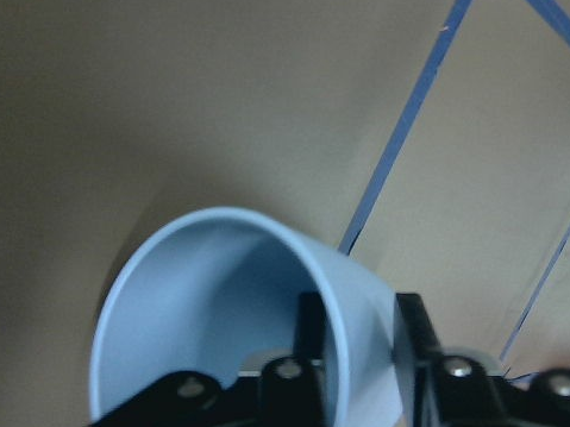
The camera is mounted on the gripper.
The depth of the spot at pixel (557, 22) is 26.6cm.
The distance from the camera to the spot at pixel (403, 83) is 21.8cm.
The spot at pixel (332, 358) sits 15.3cm from the camera.
